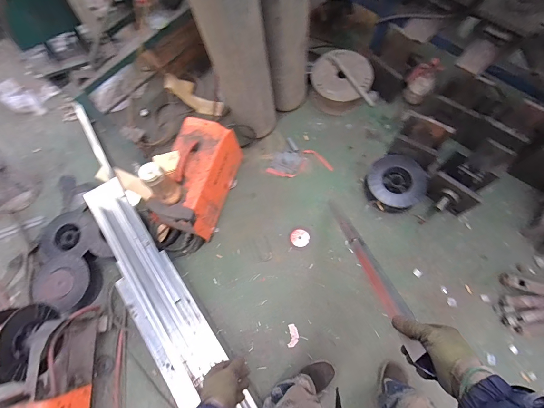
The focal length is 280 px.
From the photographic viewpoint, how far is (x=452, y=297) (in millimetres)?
1204

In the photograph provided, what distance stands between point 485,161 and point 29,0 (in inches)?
75.65

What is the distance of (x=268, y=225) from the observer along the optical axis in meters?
1.356

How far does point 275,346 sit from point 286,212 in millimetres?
587

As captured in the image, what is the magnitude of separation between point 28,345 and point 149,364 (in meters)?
0.430

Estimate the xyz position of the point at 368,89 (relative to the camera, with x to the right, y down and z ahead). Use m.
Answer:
(0.472, -0.563, 1.398)

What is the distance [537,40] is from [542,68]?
0.335 ft

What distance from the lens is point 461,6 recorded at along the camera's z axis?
106.0cm

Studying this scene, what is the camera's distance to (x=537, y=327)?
1128 mm

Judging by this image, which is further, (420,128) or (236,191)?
(236,191)

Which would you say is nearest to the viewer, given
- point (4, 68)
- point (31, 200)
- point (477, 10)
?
point (477, 10)

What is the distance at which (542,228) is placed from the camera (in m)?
1.181

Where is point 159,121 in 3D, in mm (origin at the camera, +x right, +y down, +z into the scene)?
(-621, -456, 1566)

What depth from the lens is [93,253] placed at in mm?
1262

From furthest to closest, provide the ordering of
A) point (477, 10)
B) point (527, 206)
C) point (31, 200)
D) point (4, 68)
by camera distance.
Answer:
point (4, 68) → point (31, 200) → point (527, 206) → point (477, 10)

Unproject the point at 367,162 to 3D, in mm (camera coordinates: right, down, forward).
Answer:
(479, -208, 1423)

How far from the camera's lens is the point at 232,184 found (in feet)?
4.681

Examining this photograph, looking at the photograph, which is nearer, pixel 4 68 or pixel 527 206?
pixel 527 206

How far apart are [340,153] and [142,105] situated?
3.835 ft

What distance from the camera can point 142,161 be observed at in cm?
147.6

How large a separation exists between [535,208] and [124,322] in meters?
1.903

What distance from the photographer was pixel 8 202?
1.381m
